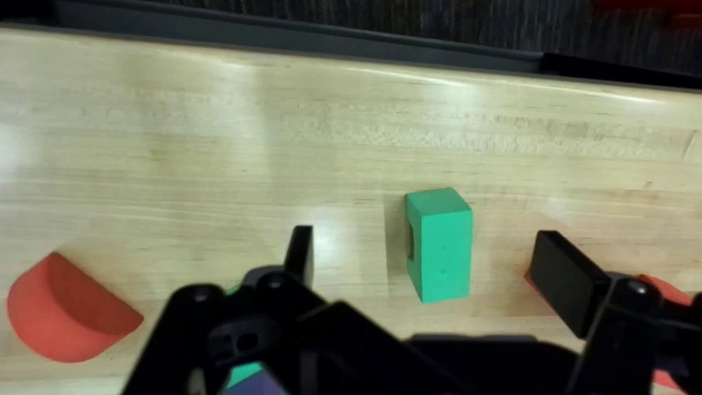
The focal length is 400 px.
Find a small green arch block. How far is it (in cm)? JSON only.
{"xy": [445, 255], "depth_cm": 28.2}
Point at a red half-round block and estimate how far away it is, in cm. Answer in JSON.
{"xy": [69, 312], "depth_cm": 25.9}
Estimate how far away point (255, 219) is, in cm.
28.9
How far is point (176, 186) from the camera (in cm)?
26.9
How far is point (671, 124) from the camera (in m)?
0.309
